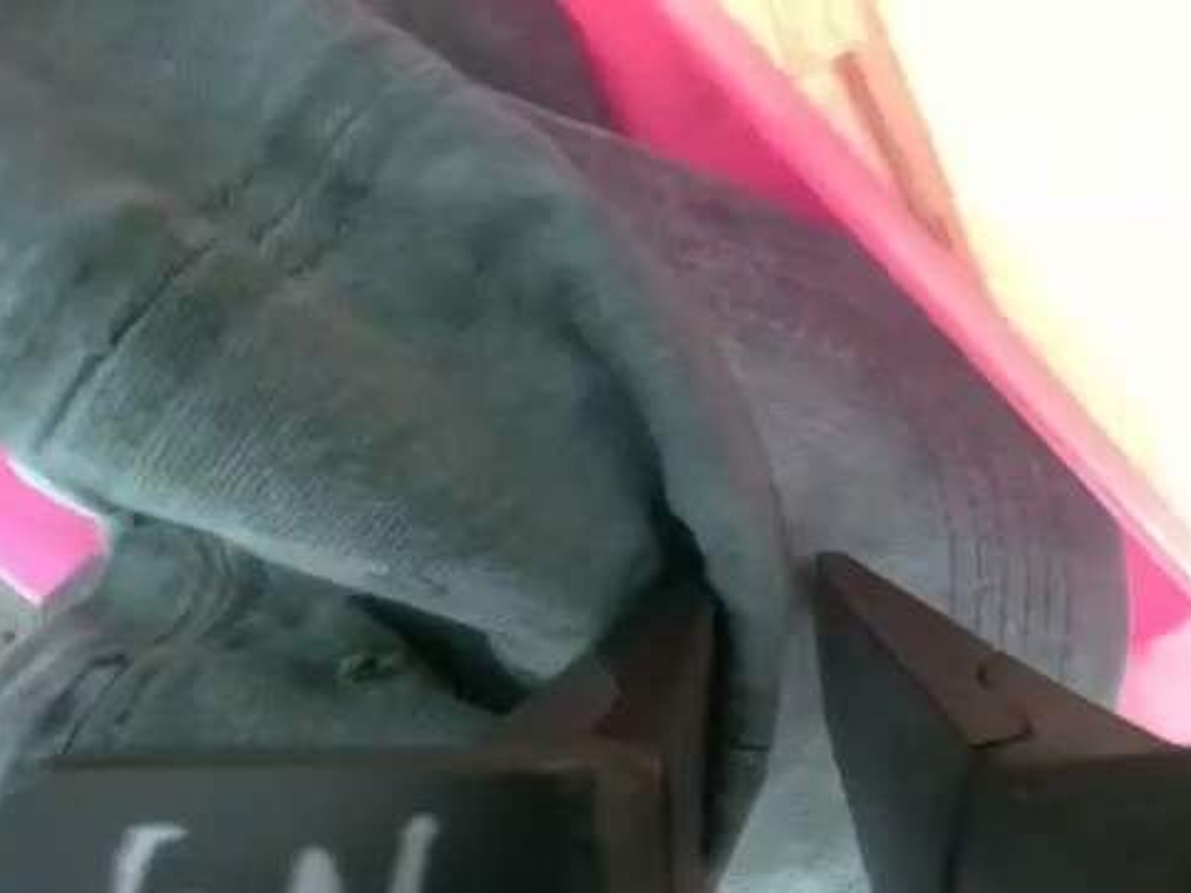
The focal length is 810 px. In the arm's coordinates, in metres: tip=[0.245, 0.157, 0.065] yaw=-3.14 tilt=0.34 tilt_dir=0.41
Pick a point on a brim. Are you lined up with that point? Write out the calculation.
Brim: pixel (963, 494)
Where the gripper would land: (770, 595)
Error right in the image ≈ 0.025 m
Error up in the image ≈ -0.003 m
Image right, in the arm's axes = (cos(yaw), sin(yaw)) = (cos(-3.14), sin(-3.14)) = (-1.000, -0.002)
Image up, in the arm's axes = (-sin(yaw), cos(yaw)) = (0.002, -1.000)
Move = error right × image right + error up × image up = 0.025 × (-1.000, -0.002) + (-0.003) × (0.002, -1.000) = (-0.025, 0.003) m
Target = tip + move = (0.245, 0.157) + (-0.025, 0.003) = (0.220, 0.160) m
Length of the move = √((-0.025)² + 0.003²) = 0.025 m
Lined up (within 0.02 m)? 0.025 ≥ 0.02, so no
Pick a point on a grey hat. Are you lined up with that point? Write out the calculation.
Grey hat: pixel (316, 323)
Where the gripper would land: (770, 595)
Error right in the image ≈ -0.050 m
Error up in the image ≈ 0.039 m
Image right, in the arm's axes = (cos(yaw), sin(yaw)) = (cos(-3.14), sin(-3.14)) = (-1.000, -0.002)
Image up, in the arm's axes = (-sin(yaw), cos(yaw)) = (0.002, -1.000)
Move = error right × image right + error up × image up = -0.050 × (-1.000, -0.002) + 0.039 × (0.002, -1.000) = (0.050, -0.039) m
Target = tip + move = (0.245, 0.157) + (0.050, -0.039) = (0.295, 0.118) m
Length of the move = √(0.050² + (-0.039)²) = 0.063 m
Lined up (within 0.02 m)? 0.063 ≥ 0.02, so no
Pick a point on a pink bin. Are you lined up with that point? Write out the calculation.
Pink bin: pixel (715, 100)
Where the gripper would land: (770, 595)
Error right in the image ≈ -0.030 m
Error up in the image ≈ 0.057 m
Image right, in the arm's axes = (cos(yaw), sin(yaw)) = (cos(-3.14), sin(-3.14)) = (-1.000, -0.002)
Image up, in the arm's axes = (-sin(yaw), cos(yaw)) = (0.002, -1.000)
Move = error right × image right + error up × image up = -0.030 × (-1.000, -0.002) + 0.057 × (0.002, -1.000) = (0.030, -0.057) m
Target = tip + move = (0.245, 0.157) + (0.030, -0.057) = (0.275, 0.100) m
Length of the move = √(0.030² + (-0.057)²) = 0.064 m
Lined up (within 0.02 m)? 0.064 ≥ 0.02, so no
